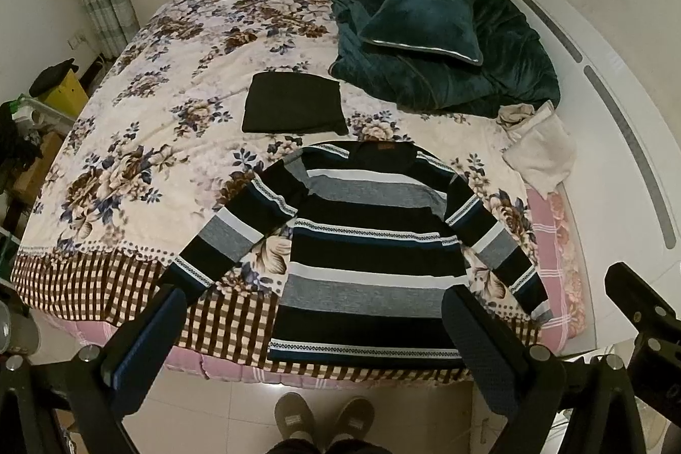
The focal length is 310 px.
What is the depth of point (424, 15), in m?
0.857
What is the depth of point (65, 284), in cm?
62.1
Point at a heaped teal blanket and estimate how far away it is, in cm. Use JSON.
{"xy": [503, 68], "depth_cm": 84.2}
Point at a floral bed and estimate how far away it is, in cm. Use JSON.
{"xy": [147, 115], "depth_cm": 93.9}
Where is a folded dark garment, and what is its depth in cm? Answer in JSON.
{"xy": [291, 104], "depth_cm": 92.5}
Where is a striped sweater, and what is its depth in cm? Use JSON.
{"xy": [360, 251], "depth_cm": 70.1}
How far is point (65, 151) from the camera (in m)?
0.901
